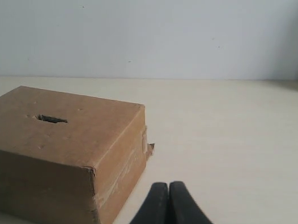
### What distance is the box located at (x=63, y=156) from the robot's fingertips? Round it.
17 centimeters.

